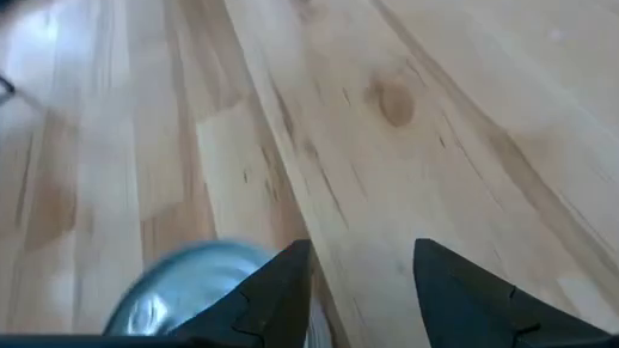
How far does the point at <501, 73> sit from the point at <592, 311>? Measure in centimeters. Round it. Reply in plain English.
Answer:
The point at <592, 311> and the point at <501, 73> sit about 11 centimeters from each other.
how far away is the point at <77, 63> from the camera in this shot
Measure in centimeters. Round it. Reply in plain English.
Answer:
The range from the camera to the point at <77, 63> is 34 centimeters.
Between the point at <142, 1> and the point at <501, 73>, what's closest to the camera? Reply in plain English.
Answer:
Of the point at <142, 1> and the point at <501, 73>, nearest the camera position is the point at <501, 73>.
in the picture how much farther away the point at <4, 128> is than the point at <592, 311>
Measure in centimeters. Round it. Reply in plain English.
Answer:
Subtracting the depth of the point at <592, 311> from that of the point at <4, 128> gives 21 centimeters.
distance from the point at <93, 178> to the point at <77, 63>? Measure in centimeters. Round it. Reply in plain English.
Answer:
A straight line from the point at <93, 178> to the point at <77, 63> would be 14 centimeters long.
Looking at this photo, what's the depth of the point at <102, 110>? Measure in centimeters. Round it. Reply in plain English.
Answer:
The point at <102, 110> sits 29 centimeters from the camera.
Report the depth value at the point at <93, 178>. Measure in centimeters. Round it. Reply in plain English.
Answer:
The distance between the lens and the point at <93, 178> is 25 centimeters.
